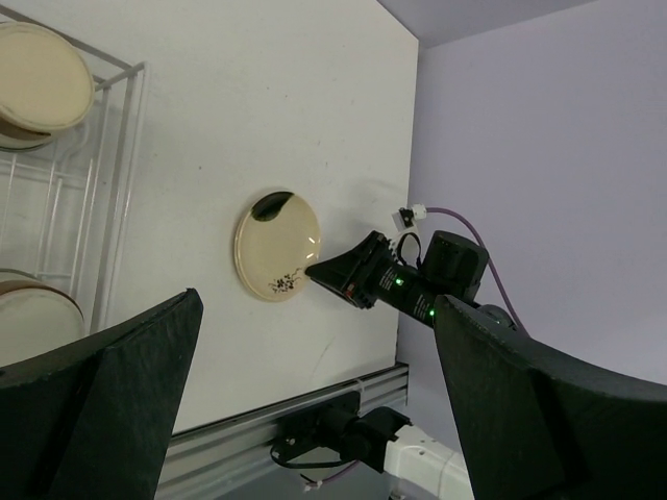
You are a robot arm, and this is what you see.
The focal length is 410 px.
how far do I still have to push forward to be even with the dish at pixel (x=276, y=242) About 11.9 in, forward only.
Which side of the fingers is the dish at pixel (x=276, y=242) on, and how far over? It's 3.0 in to the left.
